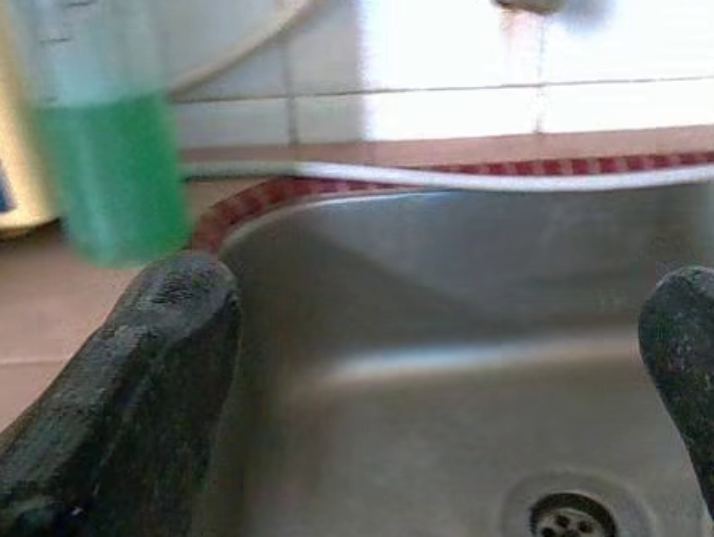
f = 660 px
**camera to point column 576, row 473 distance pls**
39.0 cm

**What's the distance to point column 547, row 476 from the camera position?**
39.0 cm

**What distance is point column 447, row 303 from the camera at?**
45.4 cm

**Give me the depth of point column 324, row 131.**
48.0 cm

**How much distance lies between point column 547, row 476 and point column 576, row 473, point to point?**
1.8 cm

